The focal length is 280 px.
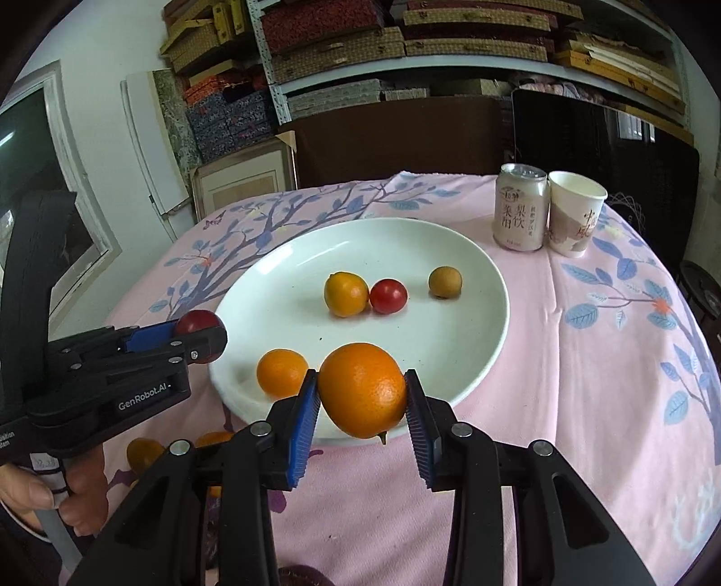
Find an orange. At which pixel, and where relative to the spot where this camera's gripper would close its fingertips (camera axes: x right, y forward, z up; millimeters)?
[363,395], offset (-1, -27, 3)

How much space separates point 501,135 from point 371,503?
1.094 metres

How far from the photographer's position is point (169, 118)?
0.940m

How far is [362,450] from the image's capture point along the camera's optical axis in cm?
16.2

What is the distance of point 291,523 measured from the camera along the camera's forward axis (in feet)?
0.430

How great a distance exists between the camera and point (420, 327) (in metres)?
0.224

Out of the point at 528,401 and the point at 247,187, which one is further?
the point at 247,187

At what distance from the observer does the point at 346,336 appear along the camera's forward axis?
0.756 feet

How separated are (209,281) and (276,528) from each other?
1.096ft

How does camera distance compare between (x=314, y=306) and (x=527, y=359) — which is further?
(x=314, y=306)

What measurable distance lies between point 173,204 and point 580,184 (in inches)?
63.54

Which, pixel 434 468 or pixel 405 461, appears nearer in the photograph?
pixel 434 468

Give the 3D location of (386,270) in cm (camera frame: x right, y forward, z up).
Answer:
(2.5, 28.5, 3.8)

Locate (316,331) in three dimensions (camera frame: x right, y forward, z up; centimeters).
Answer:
(-4.0, 24.1, -2.1)

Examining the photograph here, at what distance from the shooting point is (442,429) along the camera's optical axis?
7.9 centimetres

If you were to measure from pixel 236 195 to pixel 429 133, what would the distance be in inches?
35.47

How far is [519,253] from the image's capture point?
279mm

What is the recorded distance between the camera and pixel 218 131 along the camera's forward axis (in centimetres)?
110.1
